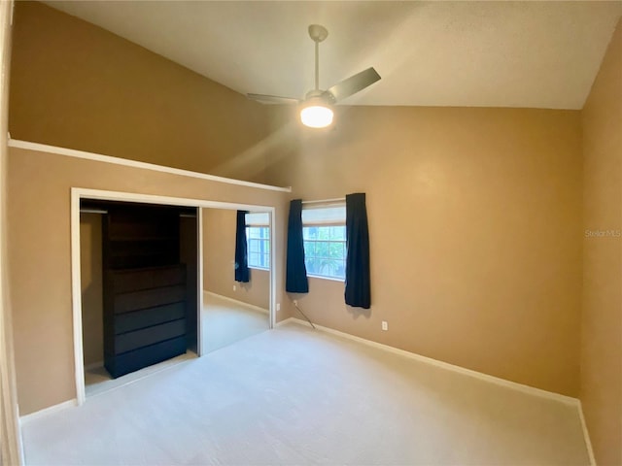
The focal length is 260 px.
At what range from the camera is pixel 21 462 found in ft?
5.75

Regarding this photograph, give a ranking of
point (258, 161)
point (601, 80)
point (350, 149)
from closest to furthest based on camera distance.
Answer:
1. point (601, 80)
2. point (350, 149)
3. point (258, 161)

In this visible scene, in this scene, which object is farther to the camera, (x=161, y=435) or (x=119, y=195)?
(x=119, y=195)

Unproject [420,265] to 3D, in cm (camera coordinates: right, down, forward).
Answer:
(132, 39, 321)

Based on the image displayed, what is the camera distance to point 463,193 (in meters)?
2.90

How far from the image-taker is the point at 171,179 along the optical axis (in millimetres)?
2973

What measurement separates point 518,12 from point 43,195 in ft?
11.8

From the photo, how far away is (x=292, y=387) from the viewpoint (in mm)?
2670

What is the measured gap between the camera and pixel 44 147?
2.20 metres

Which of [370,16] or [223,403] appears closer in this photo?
[370,16]

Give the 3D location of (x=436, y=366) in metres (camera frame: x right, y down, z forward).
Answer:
(1.47, 1.56, 3.08)

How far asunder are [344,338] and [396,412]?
1.55m

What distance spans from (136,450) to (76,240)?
1789 mm

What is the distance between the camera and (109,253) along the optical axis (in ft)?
9.80

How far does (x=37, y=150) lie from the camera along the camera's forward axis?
218cm

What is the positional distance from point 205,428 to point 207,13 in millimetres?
3583

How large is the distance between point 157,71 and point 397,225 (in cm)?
371

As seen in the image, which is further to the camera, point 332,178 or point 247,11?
point 332,178

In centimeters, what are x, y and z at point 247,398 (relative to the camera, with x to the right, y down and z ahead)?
(-60, 156, 250)

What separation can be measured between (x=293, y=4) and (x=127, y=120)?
98.6 inches

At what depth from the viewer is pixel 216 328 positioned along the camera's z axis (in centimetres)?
394

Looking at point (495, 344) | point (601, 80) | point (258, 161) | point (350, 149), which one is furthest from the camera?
point (258, 161)

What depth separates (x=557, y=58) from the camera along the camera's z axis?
1.76 metres
